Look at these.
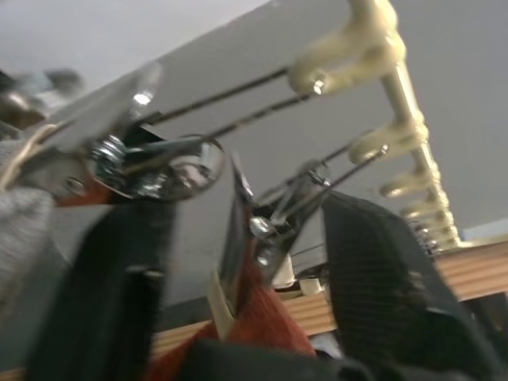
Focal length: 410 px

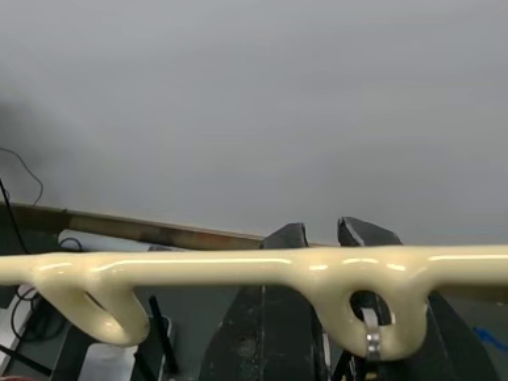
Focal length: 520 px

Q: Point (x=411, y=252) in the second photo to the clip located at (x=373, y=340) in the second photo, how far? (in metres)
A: Approximately 0.013 m.
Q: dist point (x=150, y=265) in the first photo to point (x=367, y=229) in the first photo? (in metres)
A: Approximately 0.047 m.
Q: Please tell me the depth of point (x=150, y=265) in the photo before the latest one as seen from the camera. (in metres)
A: Approximately 0.062 m.
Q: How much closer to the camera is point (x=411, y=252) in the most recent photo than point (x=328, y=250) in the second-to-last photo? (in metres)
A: 0.034 m.
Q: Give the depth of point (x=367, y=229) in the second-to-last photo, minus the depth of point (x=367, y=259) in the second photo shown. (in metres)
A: 0.026 m.
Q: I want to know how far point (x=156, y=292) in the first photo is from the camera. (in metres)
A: Approximately 0.067 m.
